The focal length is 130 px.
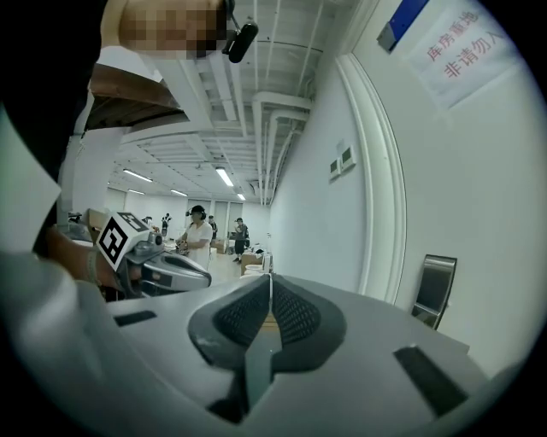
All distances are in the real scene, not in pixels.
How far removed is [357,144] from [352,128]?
0.09m

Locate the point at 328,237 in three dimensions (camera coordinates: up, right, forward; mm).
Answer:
(-113, 278, 612)

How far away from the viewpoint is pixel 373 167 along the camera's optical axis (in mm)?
315

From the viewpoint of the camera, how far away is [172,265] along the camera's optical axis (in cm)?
15.8

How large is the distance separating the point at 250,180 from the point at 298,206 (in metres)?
2.37

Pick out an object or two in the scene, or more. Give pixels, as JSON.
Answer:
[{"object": "lock plate", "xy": [435, 291]}]

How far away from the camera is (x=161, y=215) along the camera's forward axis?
3.47m

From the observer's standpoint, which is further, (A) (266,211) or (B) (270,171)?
(A) (266,211)

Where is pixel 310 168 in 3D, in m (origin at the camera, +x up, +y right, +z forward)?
(0.372, 0.297, 0.969)

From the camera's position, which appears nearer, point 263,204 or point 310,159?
point 310,159

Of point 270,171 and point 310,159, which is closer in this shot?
point 310,159

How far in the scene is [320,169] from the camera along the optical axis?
77.6 cm

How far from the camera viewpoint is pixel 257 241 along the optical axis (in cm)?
386.6

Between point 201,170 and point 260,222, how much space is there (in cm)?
218.8

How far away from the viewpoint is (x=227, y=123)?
1360 mm

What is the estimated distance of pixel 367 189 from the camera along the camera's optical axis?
33.4cm

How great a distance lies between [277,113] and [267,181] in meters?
1.84

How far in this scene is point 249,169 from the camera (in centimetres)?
294.4
